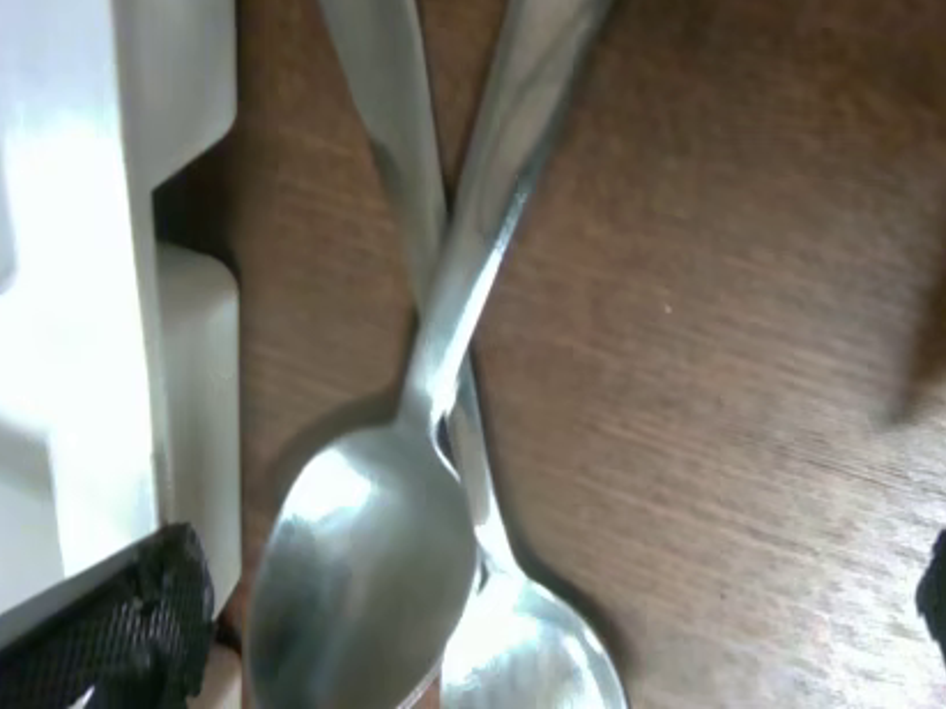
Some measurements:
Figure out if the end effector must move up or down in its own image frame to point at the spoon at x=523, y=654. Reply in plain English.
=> In the wrist camera image, pointing straight at the spoon at x=523, y=654 requires the gripper to move down.
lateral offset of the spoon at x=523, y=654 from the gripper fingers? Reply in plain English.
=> Centering the tool tip on the spoon at x=523, y=654 calls for a sideways translation of 0.8 cm left.
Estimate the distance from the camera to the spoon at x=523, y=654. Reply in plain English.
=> Along the camera's viewing axis, the spoon at x=523, y=654 is 14.4 cm out.
